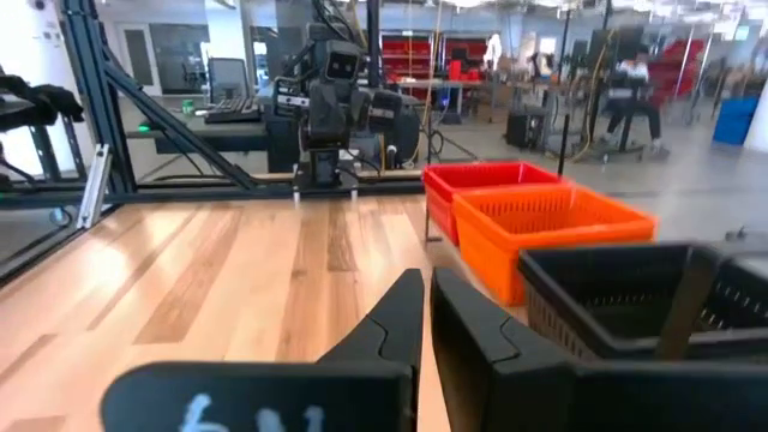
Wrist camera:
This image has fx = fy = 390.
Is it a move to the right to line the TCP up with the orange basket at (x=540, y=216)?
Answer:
Yes.
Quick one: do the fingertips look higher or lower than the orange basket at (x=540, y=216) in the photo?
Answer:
Lower.
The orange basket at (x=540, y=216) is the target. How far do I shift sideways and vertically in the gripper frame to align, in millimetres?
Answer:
Right: 164 mm, then down: 101 mm.
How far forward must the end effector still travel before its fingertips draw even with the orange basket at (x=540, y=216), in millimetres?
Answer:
324 mm.
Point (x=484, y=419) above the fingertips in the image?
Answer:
No.
